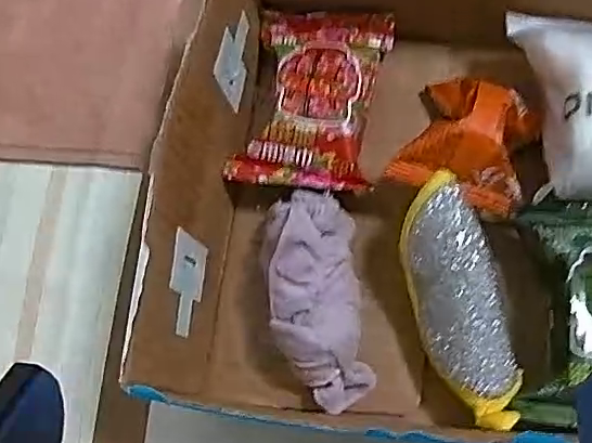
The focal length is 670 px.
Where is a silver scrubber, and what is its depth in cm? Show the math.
Pixel: (459, 295)
Edge pixels: (428, 181), (491, 430)
Size in pixels = √((491 - 428)² + (430 - 181)²) = 257 px
True size ≈ 12.4 cm
Depth = focal length × true size / size in pixels = 670 × 12.4 / 257 = 32.3 cm
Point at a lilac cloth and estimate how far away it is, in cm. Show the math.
Pixel: (318, 298)
Edge pixels: (269, 308), (360, 296)
Size in pixels = √((360 - 269)² + (308 - 296)²) = 92 px
True size ≈ 4.5 cm
Depth = focal length × true size / size in pixels = 670 × 4.5 / 92 = 32.8 cm
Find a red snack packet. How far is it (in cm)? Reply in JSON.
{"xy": [312, 116], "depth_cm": 35.7}
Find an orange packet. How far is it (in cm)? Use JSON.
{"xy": [471, 131], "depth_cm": 33.0}
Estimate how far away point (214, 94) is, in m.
0.342
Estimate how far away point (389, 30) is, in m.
0.396
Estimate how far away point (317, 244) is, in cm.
32.2
